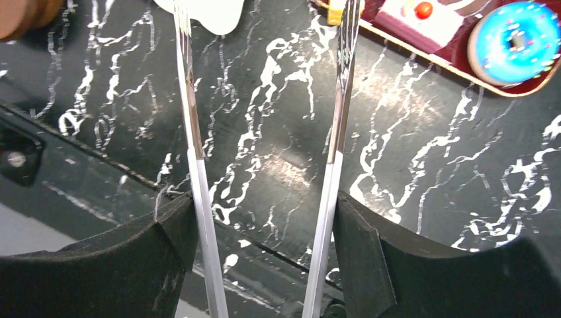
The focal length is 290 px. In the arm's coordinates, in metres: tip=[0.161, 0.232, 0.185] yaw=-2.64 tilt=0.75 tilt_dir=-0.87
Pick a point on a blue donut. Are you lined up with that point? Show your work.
Blue donut: pixel (513, 46)
Where the gripper would land if lowered straight down: (299, 155)
Error right in the picture ~ 0.187 m
Error up in the picture ~ 0.102 m
Picture right, in the arm's axes = (cos(yaw), sin(yaw)) = (cos(-2.64), sin(-2.64)) = (-0.877, -0.481)
Picture up, in the arm's axes = (-sin(yaw), cos(yaw)) = (0.481, -0.877)
Move = error right * picture right + error up * picture up = 0.187 * (-0.877, -0.481) + 0.102 * (0.481, -0.877) = (-0.115, -0.179) m
Target = tip + move = (0.161, 0.232) + (-0.115, -0.179) = (0.046, 0.053) m
Length of the move = sqrt((-0.115)**2 + (-0.179)**2) = 0.213 m
Lined up (within 0.02 m)? 0.213 >= 0.02, so no
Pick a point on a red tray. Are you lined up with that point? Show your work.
Red tray: pixel (450, 57)
Where the gripper would land if lowered straight down: (299, 155)
Error right in the picture ~ 0.146 m
Error up in the picture ~ 0.098 m
Picture right, in the arm's axes = (cos(yaw), sin(yaw)) = (cos(-2.64), sin(-2.64)) = (-0.877, -0.481)
Picture up, in the arm's axes = (-sin(yaw), cos(yaw)) = (0.481, -0.877)
Move = error right * picture right + error up * picture up = 0.146 * (-0.877, -0.481) + 0.098 * (0.481, -0.877) = (-0.081, -0.156) m
Target = tip + move = (0.161, 0.232) + (-0.081, -0.156) = (0.080, 0.076) m
Length of the move = sqrt((-0.081)**2 + (-0.156)**2) = 0.176 m
Lined up (within 0.02 m)? 0.176 >= 0.02, so no
